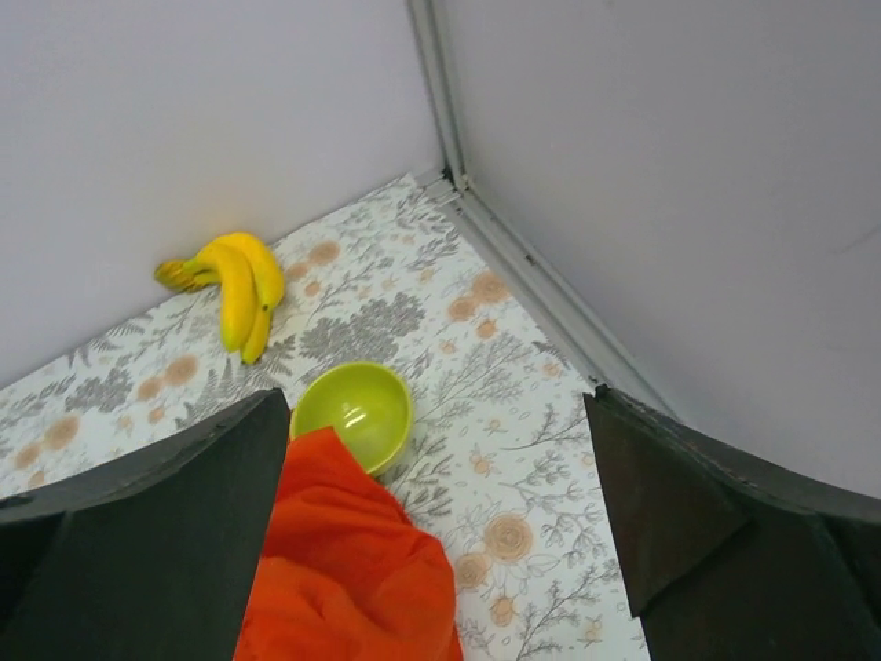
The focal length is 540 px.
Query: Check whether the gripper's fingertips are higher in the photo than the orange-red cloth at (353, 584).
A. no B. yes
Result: B. yes
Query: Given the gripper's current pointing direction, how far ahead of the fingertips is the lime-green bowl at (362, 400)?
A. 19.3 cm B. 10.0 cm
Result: A. 19.3 cm
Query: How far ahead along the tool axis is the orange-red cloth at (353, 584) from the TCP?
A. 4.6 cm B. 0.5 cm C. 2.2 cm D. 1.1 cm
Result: C. 2.2 cm
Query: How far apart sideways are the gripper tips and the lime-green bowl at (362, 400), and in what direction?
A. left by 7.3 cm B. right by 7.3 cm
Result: A. left by 7.3 cm
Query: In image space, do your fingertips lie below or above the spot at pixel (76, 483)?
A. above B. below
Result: A. above
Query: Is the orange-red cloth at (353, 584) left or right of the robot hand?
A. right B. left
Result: B. left
